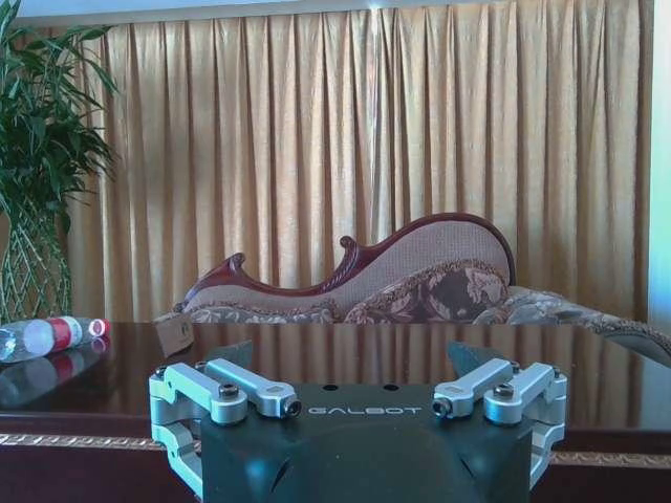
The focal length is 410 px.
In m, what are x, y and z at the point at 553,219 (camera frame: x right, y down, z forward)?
(1.353, -0.208, 2.500)

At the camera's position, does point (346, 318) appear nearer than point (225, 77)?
Yes

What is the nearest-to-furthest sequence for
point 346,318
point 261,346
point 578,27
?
point 261,346 → point 346,318 → point 578,27

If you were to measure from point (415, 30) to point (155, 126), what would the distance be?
68.64 inches

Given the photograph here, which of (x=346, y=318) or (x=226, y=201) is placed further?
(x=226, y=201)

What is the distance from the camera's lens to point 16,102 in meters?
1.847

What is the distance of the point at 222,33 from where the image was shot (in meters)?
2.568

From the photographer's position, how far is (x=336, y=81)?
8.301 ft

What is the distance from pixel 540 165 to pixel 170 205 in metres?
2.336

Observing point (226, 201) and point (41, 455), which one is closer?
point (41, 455)

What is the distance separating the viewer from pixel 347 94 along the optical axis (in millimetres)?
2517

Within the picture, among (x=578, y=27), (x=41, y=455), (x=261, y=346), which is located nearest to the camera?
(x=41, y=455)

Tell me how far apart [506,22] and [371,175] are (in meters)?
1.228

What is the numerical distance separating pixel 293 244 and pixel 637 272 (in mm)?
2077

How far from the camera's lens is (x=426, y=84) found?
8.280 ft

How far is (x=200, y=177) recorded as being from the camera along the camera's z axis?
103.77 inches

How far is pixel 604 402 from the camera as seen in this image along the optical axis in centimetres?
47.9

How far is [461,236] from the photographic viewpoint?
1959 mm

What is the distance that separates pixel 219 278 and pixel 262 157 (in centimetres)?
89.0

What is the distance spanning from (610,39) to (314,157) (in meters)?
1.904

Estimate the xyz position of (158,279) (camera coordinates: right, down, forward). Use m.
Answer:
(-1.143, 0.170, 2.699)

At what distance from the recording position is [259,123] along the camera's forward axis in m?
2.579

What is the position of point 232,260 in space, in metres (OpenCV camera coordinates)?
(-0.509, 0.035, 2.097)
